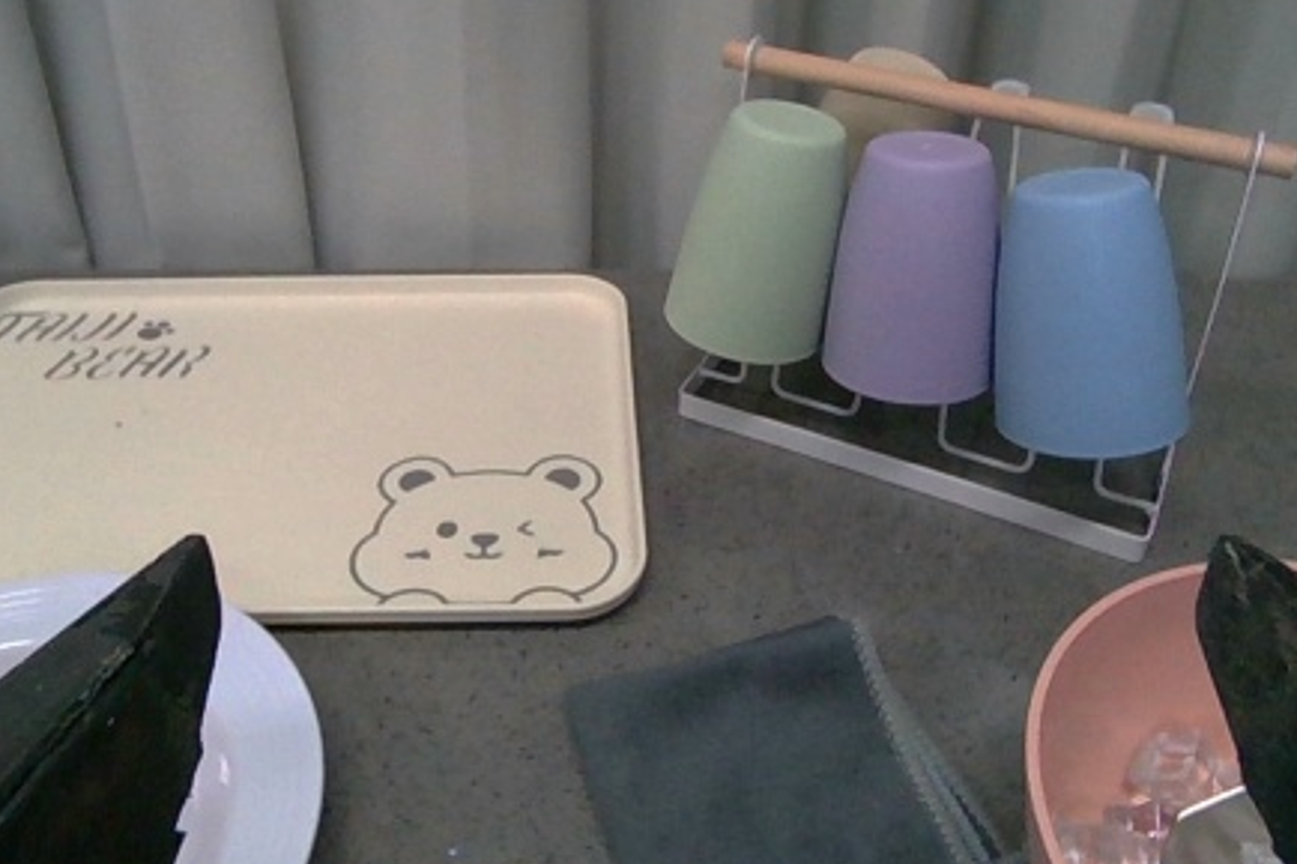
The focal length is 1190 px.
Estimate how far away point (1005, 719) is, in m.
0.45
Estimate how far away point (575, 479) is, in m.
0.58
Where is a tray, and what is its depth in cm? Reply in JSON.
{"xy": [389, 446], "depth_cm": 60.1}
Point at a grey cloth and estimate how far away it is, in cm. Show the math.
Pixel: (796, 838)
Endpoints: (615, 860), (944, 763)
Apparent size = sqrt((944 - 615)^2 + (860 - 763)^2) = 343 px
Real size: about 12.1 cm
Distance from the camera = focal length * real size / apparent size = 1190 * 12.1 / 343 = 42.0 cm
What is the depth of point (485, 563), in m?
0.53
